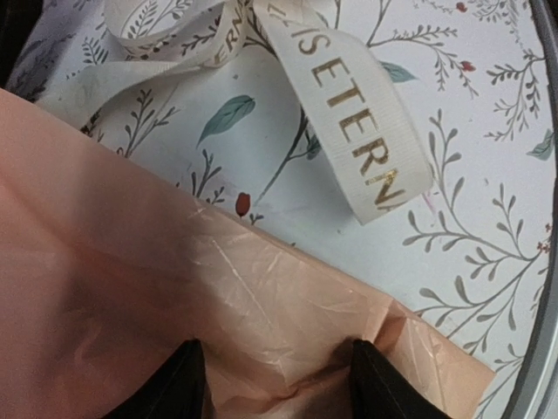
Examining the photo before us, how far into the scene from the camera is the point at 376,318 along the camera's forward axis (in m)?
0.093

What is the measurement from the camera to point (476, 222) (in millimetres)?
101

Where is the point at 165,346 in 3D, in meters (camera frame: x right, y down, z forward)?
(-0.040, 0.051, 0.094)

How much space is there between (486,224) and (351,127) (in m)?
0.076

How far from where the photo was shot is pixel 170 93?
114mm

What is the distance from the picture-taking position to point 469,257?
9.9 centimetres

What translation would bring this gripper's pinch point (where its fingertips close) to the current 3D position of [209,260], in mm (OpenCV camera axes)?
(-22, -34, 1)

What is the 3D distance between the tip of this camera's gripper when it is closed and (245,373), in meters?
0.013

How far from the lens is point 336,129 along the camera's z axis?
0.076 metres

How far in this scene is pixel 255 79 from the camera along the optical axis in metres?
0.112

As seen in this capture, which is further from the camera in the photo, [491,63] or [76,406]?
[491,63]

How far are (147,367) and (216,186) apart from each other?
73 millimetres

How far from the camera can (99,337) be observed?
0.095 metres

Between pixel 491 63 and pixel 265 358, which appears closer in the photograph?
pixel 265 358

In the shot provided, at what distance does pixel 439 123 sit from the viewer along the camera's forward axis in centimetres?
10.7

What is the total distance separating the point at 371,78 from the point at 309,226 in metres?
0.054

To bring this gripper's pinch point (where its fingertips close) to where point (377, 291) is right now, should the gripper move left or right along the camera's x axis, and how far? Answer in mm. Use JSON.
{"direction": "right", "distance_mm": 35}

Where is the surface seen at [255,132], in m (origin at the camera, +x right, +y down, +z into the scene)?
(-0.008, -0.027, 0.109)

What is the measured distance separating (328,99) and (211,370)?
0.311ft

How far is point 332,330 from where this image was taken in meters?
0.092

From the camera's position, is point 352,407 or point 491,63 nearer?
point 352,407

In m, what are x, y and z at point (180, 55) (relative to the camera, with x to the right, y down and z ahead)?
(-0.043, -0.067, 0.116)

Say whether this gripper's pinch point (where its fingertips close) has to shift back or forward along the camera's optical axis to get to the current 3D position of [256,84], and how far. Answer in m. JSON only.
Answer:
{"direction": "forward", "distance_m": 0.019}

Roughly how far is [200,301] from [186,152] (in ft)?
0.183

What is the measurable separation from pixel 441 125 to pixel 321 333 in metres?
0.093
